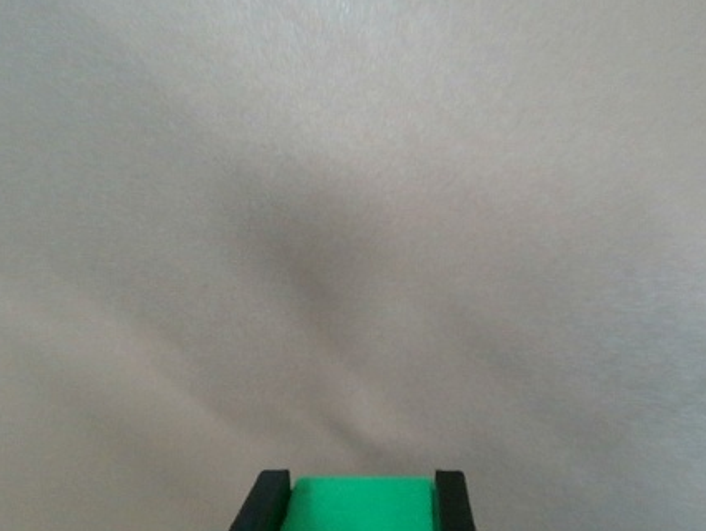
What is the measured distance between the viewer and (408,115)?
0.194m

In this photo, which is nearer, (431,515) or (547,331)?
(431,515)

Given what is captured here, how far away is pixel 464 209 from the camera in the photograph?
0.643 ft

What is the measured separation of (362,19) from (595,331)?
118 mm

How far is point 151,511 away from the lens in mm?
225

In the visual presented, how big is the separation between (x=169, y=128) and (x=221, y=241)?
0.038 metres

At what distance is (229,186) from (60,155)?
0.054m

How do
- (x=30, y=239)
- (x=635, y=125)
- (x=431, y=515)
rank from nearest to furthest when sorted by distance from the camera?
(x=431, y=515) → (x=635, y=125) → (x=30, y=239)

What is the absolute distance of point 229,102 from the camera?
20.0 centimetres

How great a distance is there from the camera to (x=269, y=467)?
0.711 ft

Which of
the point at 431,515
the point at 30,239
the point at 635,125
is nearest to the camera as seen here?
the point at 431,515

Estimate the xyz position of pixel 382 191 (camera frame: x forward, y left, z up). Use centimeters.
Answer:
(19.8, -0.9, 2.2)

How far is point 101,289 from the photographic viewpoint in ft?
0.704

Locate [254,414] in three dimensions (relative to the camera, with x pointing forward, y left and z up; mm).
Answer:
(215, 32, -49)

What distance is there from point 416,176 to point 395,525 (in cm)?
10.3

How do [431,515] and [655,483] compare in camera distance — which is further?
[655,483]

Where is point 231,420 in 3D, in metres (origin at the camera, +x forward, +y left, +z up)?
(0.216, 0.040, -0.052)

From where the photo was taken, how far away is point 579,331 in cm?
19.7

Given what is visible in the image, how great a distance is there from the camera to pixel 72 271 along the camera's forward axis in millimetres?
215

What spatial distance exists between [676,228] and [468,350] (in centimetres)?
7.4

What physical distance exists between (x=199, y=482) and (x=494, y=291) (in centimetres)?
11.9

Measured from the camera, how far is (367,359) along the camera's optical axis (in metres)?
0.207

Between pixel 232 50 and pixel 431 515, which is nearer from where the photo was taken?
pixel 431 515
